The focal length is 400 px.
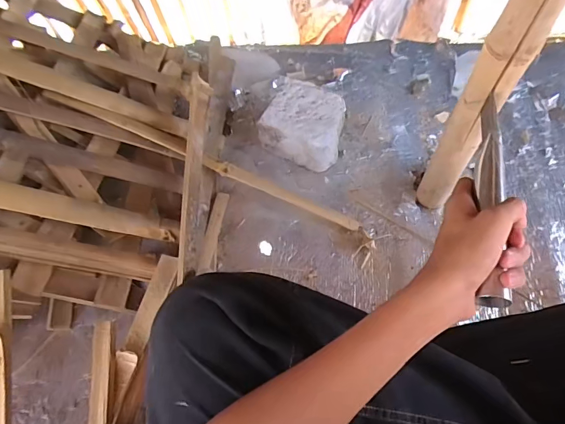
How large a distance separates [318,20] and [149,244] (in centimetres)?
110.8

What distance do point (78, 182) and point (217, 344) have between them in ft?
1.184

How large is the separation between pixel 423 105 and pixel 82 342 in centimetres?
67.9

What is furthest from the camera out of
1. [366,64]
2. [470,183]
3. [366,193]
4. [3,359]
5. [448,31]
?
[448,31]

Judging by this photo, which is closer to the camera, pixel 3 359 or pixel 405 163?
pixel 3 359

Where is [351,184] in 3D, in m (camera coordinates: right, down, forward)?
(0.118, -0.046, 0.675)

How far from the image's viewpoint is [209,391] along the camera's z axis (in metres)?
0.353

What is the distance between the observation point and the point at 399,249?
0.612 metres

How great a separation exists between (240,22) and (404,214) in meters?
1.345

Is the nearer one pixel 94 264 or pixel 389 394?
pixel 389 394

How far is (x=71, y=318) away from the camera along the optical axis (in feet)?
1.962

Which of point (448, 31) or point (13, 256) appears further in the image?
point (448, 31)

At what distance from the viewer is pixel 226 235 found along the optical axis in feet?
2.119

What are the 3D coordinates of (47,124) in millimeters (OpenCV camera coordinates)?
(-345, -128, 618)

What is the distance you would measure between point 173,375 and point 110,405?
19.0cm

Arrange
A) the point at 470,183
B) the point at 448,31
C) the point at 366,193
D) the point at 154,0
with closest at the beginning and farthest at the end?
the point at 470,183, the point at 366,193, the point at 448,31, the point at 154,0

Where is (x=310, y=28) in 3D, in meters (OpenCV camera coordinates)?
(0.099, -0.646, 1.412)

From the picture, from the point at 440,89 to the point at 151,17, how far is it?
1331 millimetres

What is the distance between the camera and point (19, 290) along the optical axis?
513mm

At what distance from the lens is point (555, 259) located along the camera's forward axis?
57.3 cm

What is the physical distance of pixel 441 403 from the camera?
389 mm

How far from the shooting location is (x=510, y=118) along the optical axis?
0.707 meters

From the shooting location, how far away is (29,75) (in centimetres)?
62.4
